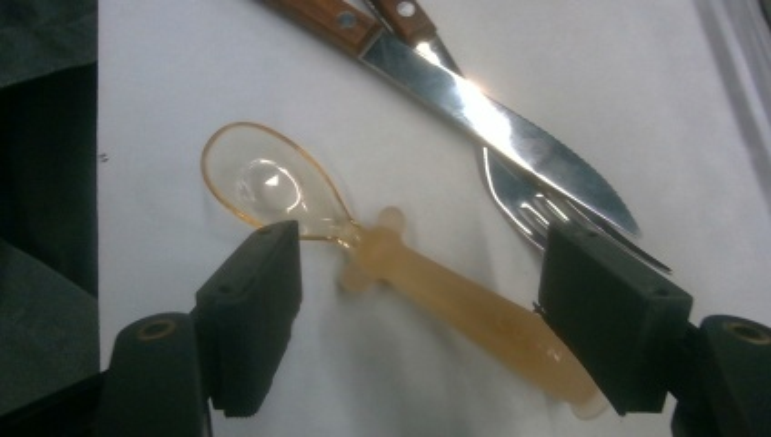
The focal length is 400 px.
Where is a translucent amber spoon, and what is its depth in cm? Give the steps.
Location: (266, 179)
Edge pixels: (209, 140), (604, 404)
Span in the image = sqrt((604 - 209)^2 + (404 - 140)^2) = 475 px
Actual span ≈ 14.9 cm
Distance = focal length * actual span / span in the image = 400 * 14.9 / 475 = 12.5 cm
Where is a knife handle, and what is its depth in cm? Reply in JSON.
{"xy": [330, 17], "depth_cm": 13.1}
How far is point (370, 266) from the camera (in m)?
0.12
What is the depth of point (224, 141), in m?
0.13
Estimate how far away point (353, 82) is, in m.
0.14
